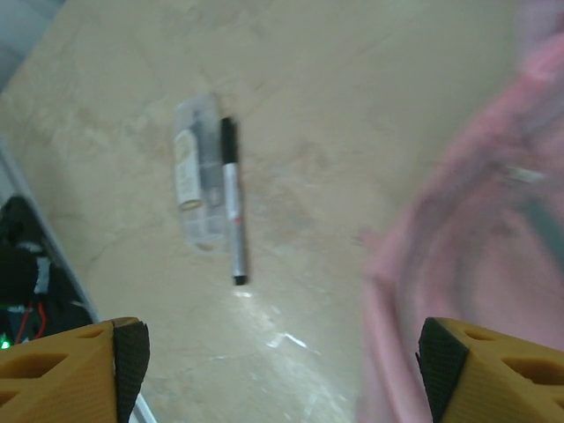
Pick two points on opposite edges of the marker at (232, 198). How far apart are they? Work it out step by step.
Physical size ≈ 14.3 cm
Edges: (227, 117), (239, 285)
Size in pixels = √((239 - 227)² + (285 - 117)²) = 168 px
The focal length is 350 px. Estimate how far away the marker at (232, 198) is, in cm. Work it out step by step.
Depth = focal length · physical size / size in pixels = 350 · 14.3 / 168 = 29.8 cm
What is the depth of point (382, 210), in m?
0.25
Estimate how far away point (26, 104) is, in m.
0.43
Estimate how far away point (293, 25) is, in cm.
30.0
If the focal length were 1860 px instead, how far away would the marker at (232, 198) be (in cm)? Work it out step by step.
Depth = focal length · physical size / size in pixels = 1860 · 14.3 / 168 = 158.3 cm
